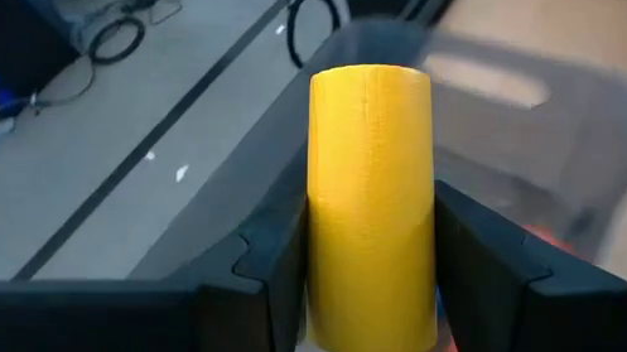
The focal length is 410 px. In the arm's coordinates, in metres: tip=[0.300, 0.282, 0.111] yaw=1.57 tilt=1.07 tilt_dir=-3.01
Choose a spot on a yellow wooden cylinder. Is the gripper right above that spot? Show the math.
Yellow wooden cylinder: pixel (370, 205)
Going straight down, the gripper lands at: (370, 204)
Offset right in the picture ≈ 0.003 m
Offset up in the picture ≈ -0.014 m
Picture right, in the arm's axes = (cos(yaw), sin(yaw)) = (cos(1.57), sin(1.57)) = (0.001, 1.000)
Picture up, in the arm's axes = (-sin(yaw), cos(yaw)) = (-1.000, 0.001)
Move = offset right · picture right + offset up · picture up = 0.003 · (0.001, 1.000) + (-0.014) · (-1.000, 0.001) = (0.014, 0.003) m
Target = tip + move = (0.300, 0.282) + (0.014, 0.003) = (0.314, 0.285) m
Distance to move = √(0.014² + 0.003²) = 0.014 m
Lined up (within 0.02 m)? 0.014 < 0.02, so yes
